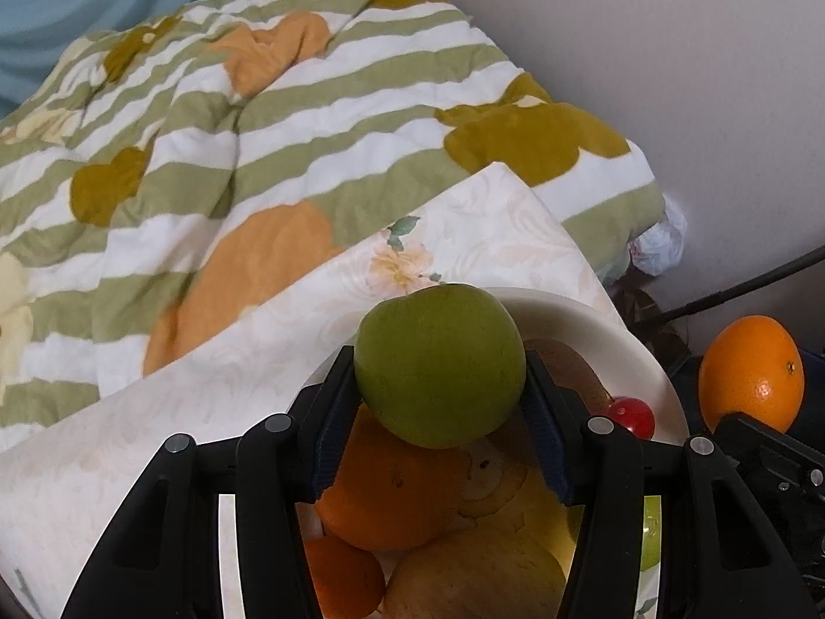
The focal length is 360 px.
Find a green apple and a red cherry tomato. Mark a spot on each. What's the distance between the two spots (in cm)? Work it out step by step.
Green apple: at (438, 355), depth ≈ 8.5 cm
Red cherry tomato: at (626, 411), depth ≈ 14.3 cm
Gap across the image ≈ 10.0 cm
Depth gap = 14.3 - 8.5 = 5.8 cm
Total distance = sqrt(gap across the image^2 + depth gap^2) = sqrt(10.0^2 + 5.8^2) = 11.6 cm
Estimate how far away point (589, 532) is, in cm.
4.6
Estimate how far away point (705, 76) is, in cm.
40.0
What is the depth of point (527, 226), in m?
0.200
